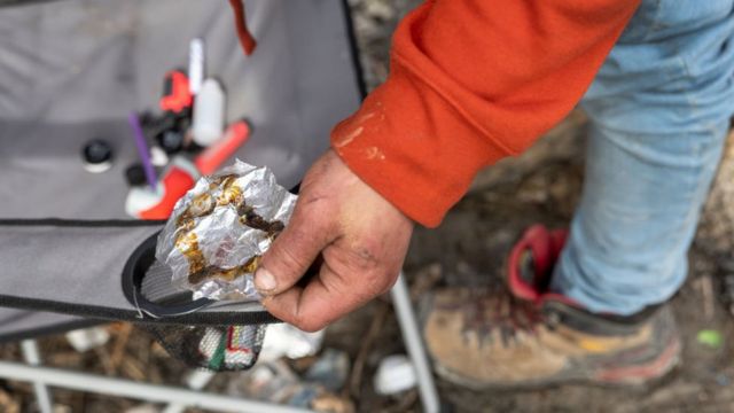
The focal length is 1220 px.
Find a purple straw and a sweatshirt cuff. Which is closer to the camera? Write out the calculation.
Purple straw: at (142, 150), depth ≈ 119.1 cm
Sweatshirt cuff: at (414, 146), depth ≈ 85.7 cm
Compare the depths: 85.7 < 119.1
Closer: sweatshirt cuff
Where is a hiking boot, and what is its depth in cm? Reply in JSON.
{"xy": [543, 332], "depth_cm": 130.4}
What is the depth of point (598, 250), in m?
1.183
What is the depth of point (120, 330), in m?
1.424
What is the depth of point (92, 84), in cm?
122.6
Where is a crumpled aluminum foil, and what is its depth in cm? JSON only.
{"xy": [224, 232], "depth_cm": 90.9}
